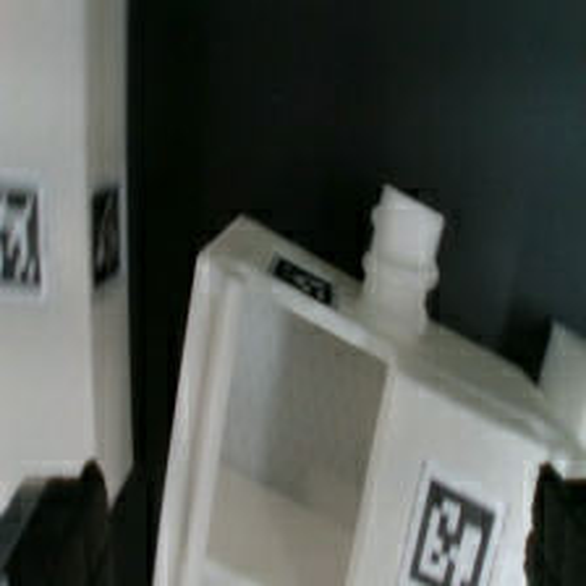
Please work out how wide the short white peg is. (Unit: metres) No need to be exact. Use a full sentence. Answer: The short white peg is approximately 0.02 metres in width.
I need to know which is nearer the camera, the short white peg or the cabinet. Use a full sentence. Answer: Checking the short white peg against the cabinet, the one with less depth is the short white peg.
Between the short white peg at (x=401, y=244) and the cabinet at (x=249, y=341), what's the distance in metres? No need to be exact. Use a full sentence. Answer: Measured point to point, the short white peg and the cabinet are 0.07 metres apart.
